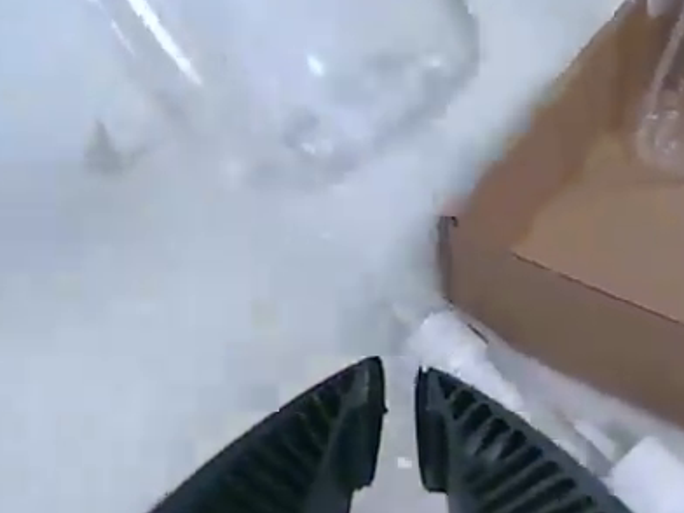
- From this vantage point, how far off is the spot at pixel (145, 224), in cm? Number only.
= 33.5
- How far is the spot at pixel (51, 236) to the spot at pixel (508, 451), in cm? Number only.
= 27.3
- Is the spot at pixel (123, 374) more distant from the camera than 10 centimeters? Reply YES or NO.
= YES.
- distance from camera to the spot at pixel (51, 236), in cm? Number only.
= 33.9
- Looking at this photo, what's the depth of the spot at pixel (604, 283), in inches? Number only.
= 10.6
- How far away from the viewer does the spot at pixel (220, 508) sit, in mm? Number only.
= 98
